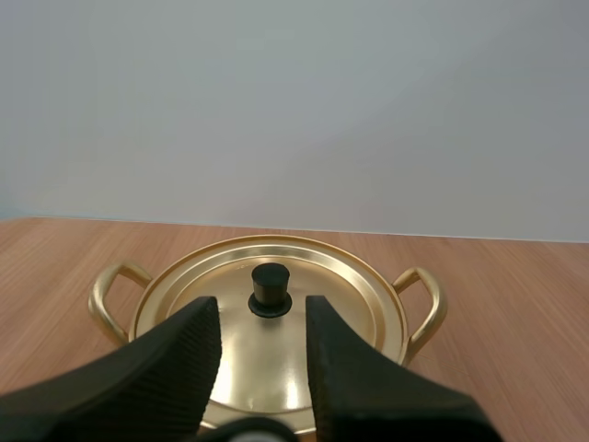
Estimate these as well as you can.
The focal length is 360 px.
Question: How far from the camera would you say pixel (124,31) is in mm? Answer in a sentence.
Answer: Relative to the camera, pixel (124,31) sits at a depth of 339 mm.

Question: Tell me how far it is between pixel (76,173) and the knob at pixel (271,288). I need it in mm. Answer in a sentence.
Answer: The actual distance between pixel (76,173) and the knob at pixel (271,288) is close to 339 mm.

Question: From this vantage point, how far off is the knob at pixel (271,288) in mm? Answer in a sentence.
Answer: The range from the camera to the knob at pixel (271,288) is 206 mm.

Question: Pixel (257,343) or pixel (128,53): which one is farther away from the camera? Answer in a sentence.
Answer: Comparing how far pixel (257,343) and pixel (128,53) are from the camera, the farther is pixel (128,53).

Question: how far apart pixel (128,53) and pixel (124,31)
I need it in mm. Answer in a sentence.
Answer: The distance from pixel (128,53) to pixel (124,31) is 19 mm.

